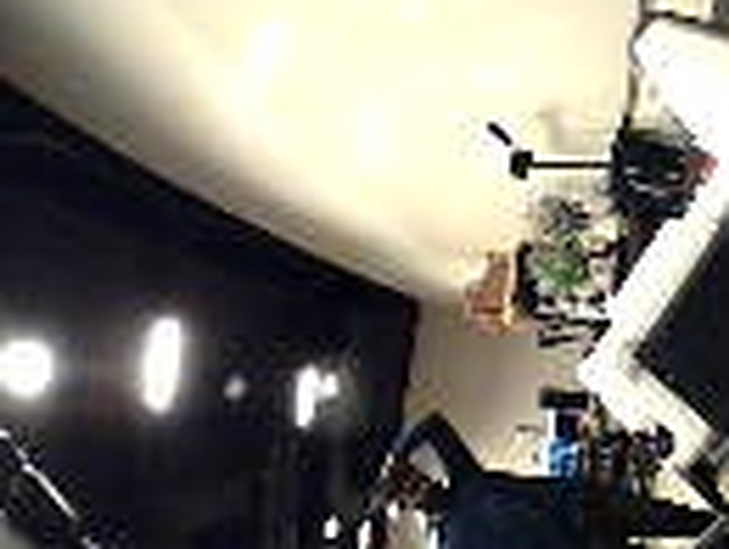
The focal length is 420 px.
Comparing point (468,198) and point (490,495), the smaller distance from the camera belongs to point (490,495).
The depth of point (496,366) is 5.89 metres.
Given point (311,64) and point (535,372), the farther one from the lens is point (535,372).
